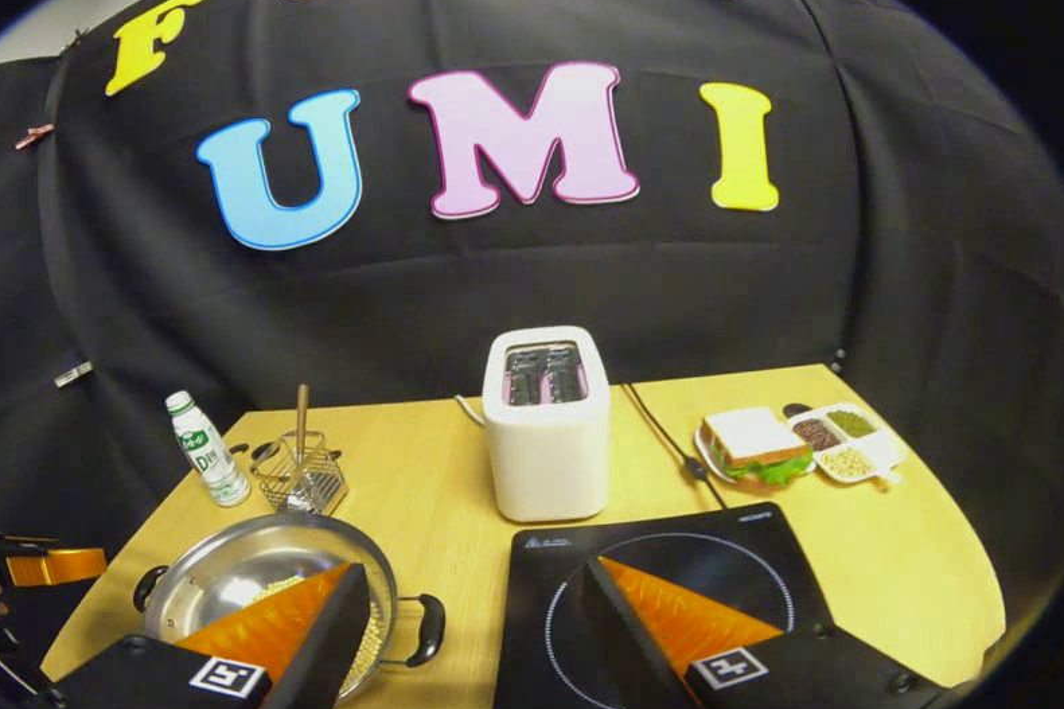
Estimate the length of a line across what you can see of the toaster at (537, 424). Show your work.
Actual size ≈ 11.9 cm
Edge pixels: (485, 428), (609, 419)
Size in the image = √((609 − 485)² + (428 − 419)²) = 124 px
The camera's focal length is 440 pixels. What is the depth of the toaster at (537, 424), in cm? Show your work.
Depth = focal length × actual size / size in the image = 440 × 11.9 / 124 = 42.2 cm
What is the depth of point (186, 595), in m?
0.332
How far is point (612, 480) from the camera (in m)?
0.511
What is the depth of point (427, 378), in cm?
87.2
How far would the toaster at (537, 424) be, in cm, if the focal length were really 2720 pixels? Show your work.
Depth = focal length × actual size / size in the image = 2720 × 11.9 / 124 = 261.0 cm
